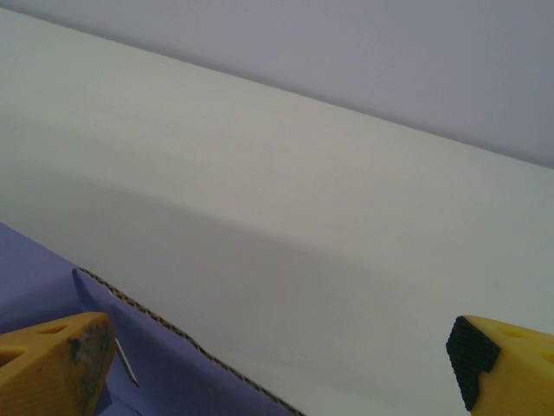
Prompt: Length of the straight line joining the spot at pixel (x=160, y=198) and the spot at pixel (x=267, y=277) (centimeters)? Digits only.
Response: 13.3

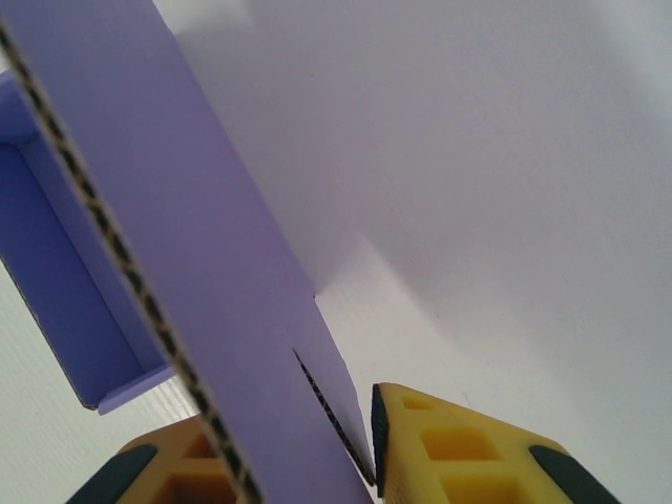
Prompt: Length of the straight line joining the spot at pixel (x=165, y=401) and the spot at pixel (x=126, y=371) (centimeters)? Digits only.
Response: 2.7

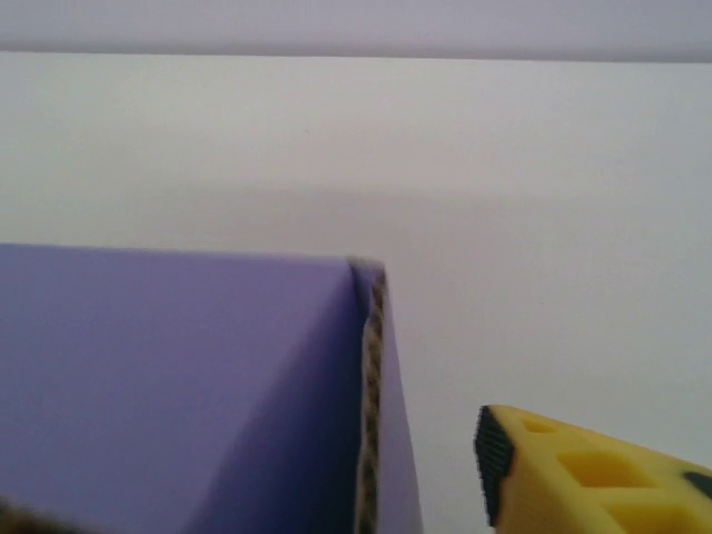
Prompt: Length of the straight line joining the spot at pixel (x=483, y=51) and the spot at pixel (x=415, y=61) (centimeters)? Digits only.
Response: 6.5

